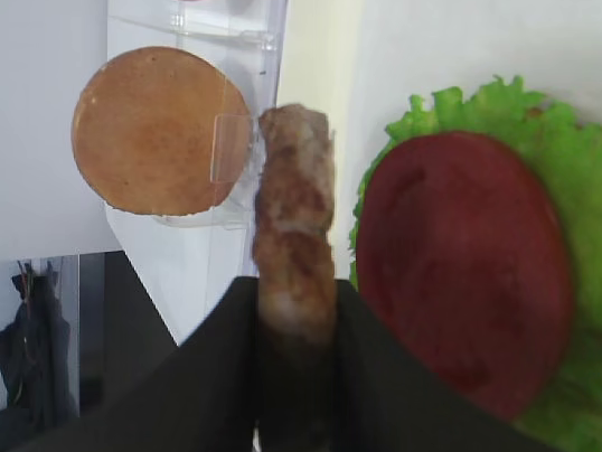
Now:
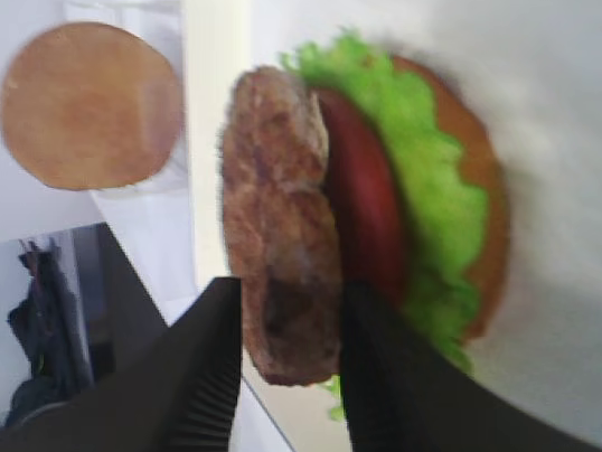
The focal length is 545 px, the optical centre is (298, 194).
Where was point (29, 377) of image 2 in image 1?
[4, 407]
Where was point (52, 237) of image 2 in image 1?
[50, 261]
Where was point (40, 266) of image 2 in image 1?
[33, 290]
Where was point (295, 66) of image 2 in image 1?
[428, 109]
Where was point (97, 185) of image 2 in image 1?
[159, 211]
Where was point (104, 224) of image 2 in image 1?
[121, 252]
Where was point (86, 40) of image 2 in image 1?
[170, 67]
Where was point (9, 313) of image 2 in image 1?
out of view
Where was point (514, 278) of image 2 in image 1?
out of view
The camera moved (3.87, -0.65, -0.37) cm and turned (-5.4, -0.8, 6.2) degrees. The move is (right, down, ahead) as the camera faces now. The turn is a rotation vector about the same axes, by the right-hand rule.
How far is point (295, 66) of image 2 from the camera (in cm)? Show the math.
Match in image 1: (428, 109)
Lens distortion: small
Without the rotation = (428, 109) rotated by (5.4, 0.8, -6.2) degrees = (426, 41)
Parallax in x = 426 - 295 = 131 px
Pixels from centre = 426 - 298 = 128 px
Depth = (focal length * move right - pixels from centre * move ahead) / parallax = (545 * 3.87 - 128 * (-0.37)) / 131 = (2109.15 - (-47.36)) / 131 = 2156.51 / 131 = 16.5 cm
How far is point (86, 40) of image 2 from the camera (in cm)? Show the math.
Match in image 1: (170, 67)
Lens distortion: small
Without the rotation = (170, 67) rotated by (5.4, 0.8, -6.2) degrees = (159, 27)
Parallax in x = 159 - 86 = 73 px
Pixels from centre = 159 - 298 = -139 px
Depth = (focal length * move right - pixels from centre * move ahead) / parallax = (545 * 3.87 - (-139) * (-0.37)) / 73 = (2109.15 - 51.43) / 73 = 2057.72 / 73 = 28.2 cm
